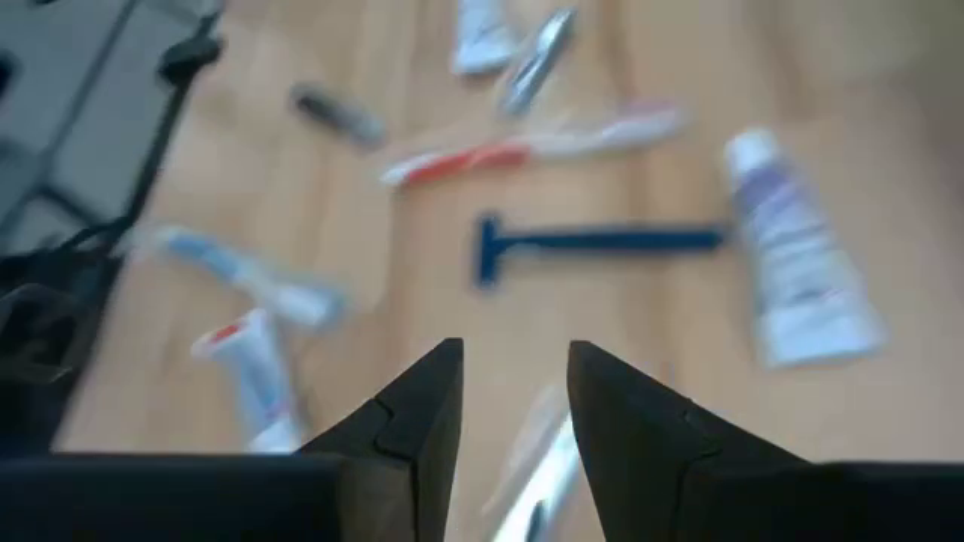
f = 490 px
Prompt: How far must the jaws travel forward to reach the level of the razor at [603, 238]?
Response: 11.9 cm

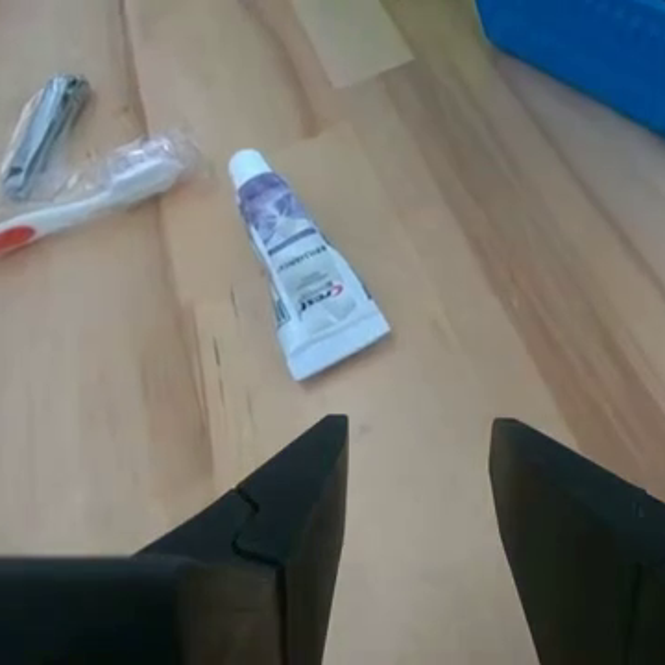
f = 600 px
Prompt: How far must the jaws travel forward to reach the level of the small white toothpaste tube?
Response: 11.0 cm

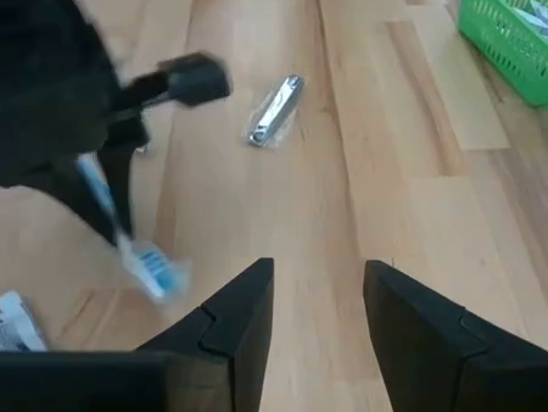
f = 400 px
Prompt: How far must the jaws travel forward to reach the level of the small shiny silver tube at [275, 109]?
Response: 23.0 cm

